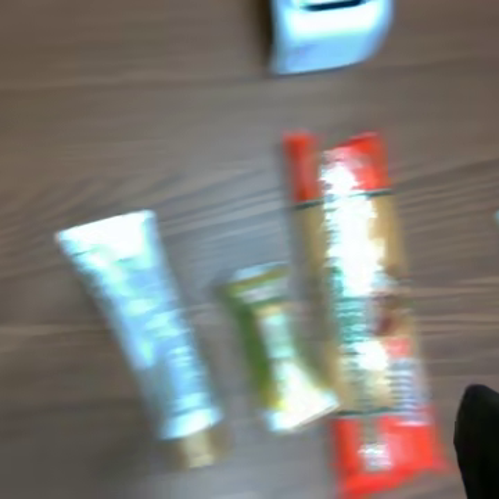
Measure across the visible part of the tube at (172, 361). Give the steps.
Physical size ~ 20.8 cm
Opposite edges: (102, 220), (218, 453)
Size in pixels = sqrt((218 - 102)**2 + (453 - 220)**2) = 260 px
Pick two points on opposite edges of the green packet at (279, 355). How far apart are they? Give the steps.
Physical size ~ 12.9 cm
Opposite edges: (246, 269), (305, 423)
Size in pixels = sqrt((305 - 246)**2 + (423 - 269)**2) = 165 px
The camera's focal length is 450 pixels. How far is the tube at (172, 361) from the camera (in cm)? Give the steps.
Distance from the camera = focal length * physical size / size in pixels = 450 * 20.8 / 260 = 36.0 cm
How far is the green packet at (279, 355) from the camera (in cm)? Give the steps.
Distance from the camera = focal length * physical size / size in pixels = 450 * 12.9 / 165 = 35.2 cm
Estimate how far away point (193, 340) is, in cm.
39.7
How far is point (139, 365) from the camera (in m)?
0.389
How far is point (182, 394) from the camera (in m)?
0.341
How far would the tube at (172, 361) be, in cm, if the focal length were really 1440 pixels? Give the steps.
Distance from the camera = focal length * physical size / size in pixels = 1440 * 20.8 / 260 = 115.2 cm
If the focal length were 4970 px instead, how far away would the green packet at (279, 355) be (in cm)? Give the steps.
Distance from the camera = focal length * physical size / size in pixels = 4970 * 12.9 / 165 = 388.6 cm
